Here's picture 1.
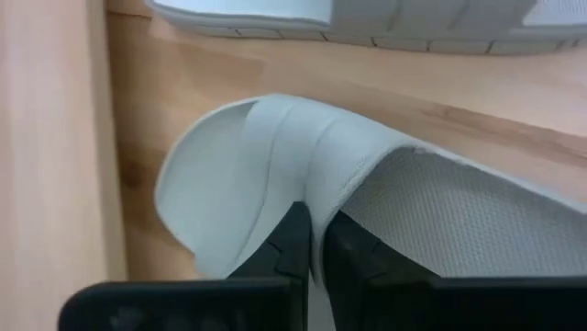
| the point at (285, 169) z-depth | 13.6 centimetres |
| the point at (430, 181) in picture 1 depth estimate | 14.0 centimetres |
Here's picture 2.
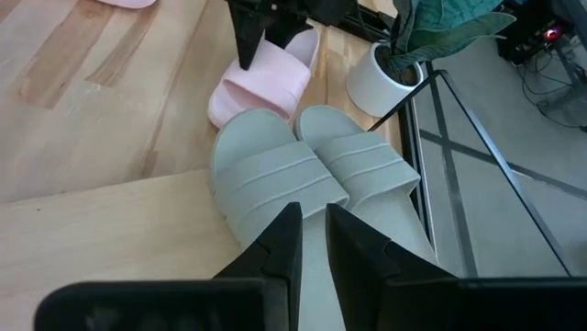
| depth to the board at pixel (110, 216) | 24.3 centimetres |
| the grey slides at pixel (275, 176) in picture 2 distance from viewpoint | 25.5 centimetres |
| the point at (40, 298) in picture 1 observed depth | 17.3 centimetres |
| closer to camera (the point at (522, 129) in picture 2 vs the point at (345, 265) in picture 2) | The point at (345, 265) in picture 2 |
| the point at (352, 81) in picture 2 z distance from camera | 47.9 centimetres |
